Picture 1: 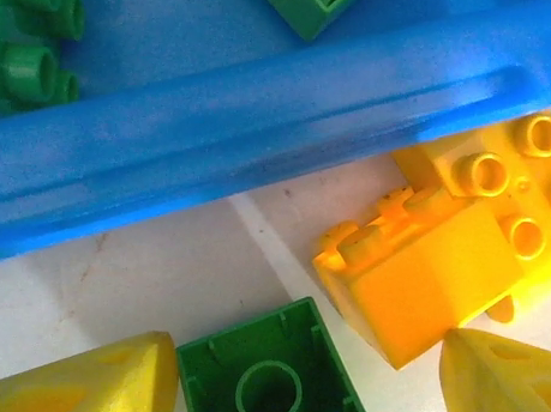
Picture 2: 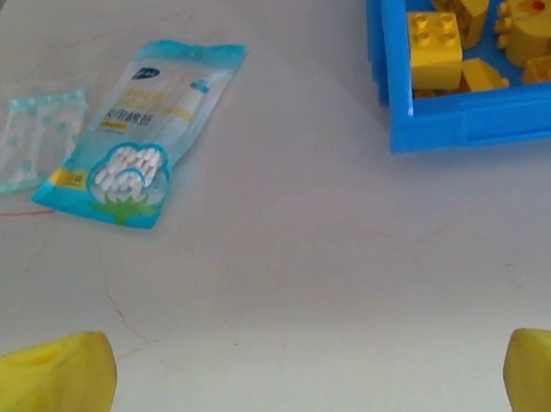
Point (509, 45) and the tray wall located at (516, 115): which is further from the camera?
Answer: Point (509, 45)
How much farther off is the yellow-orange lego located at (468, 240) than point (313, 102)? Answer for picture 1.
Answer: 0.033 m
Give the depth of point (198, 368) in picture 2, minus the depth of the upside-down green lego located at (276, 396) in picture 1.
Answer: 0.167 m
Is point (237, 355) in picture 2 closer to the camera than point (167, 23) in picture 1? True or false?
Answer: False
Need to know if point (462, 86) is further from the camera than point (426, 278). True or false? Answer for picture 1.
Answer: False
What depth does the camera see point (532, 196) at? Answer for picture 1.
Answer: 0.100 m
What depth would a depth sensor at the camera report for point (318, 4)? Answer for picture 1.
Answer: 0.095 m
